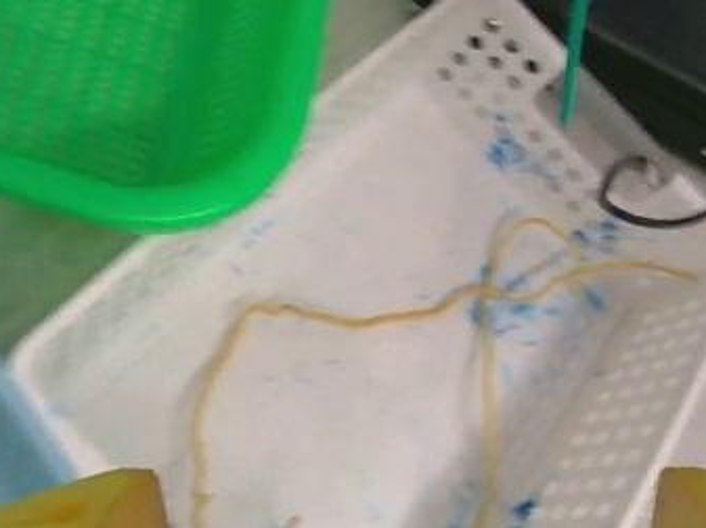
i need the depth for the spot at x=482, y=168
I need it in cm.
Approximately 46.7 cm.
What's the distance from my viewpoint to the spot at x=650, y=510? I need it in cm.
Approximately 43.2 cm.
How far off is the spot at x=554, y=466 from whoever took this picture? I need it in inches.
Approximately 16.0 in.
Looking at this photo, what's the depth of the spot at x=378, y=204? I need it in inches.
Approximately 17.0 in.
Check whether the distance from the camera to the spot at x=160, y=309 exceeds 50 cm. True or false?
False.
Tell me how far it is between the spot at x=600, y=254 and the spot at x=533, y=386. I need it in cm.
Approximately 9.0 cm.
